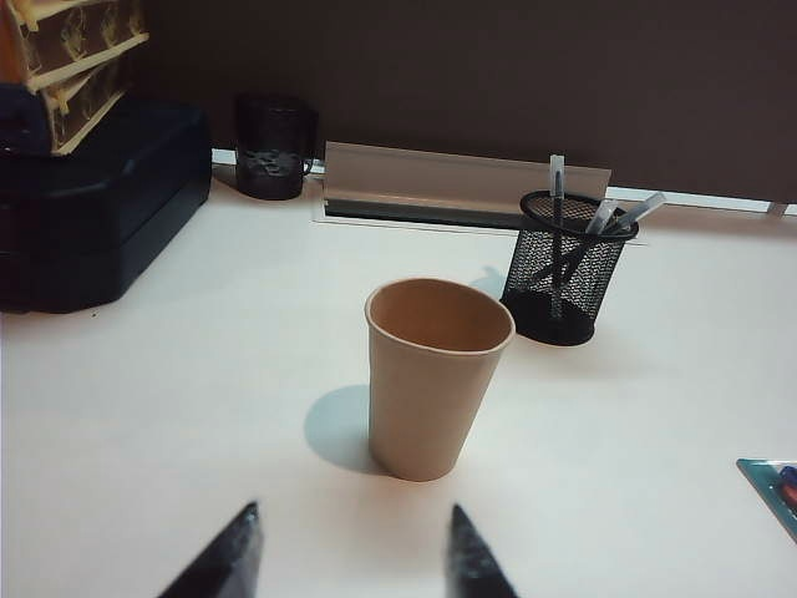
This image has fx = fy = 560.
- i wonder if the beige paper cup seen at (436, 374) is wider than 30 mm
- Yes
- What's the biggest dimension of the beige paper cup seen at (436, 374)?
- Around 110 mm
- what's the real distance the pen container seen at (567, 268) to the beige paper cup seen at (436, 374)
- Around 200 mm
